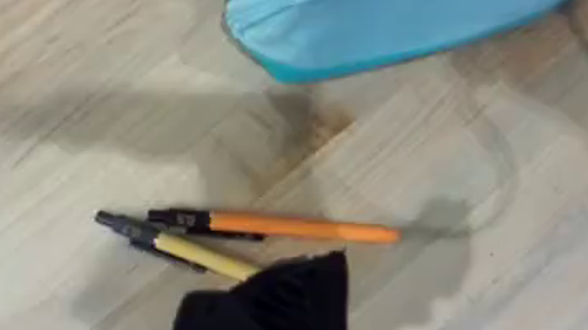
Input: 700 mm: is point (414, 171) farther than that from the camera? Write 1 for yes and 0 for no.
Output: 0
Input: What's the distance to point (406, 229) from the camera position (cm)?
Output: 36.9 cm
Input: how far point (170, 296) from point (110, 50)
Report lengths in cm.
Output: 13.7 cm
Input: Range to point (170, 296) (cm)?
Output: 34.4 cm
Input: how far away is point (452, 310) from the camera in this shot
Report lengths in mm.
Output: 374 mm
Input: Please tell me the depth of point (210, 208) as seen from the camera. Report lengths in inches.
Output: 13.7 in
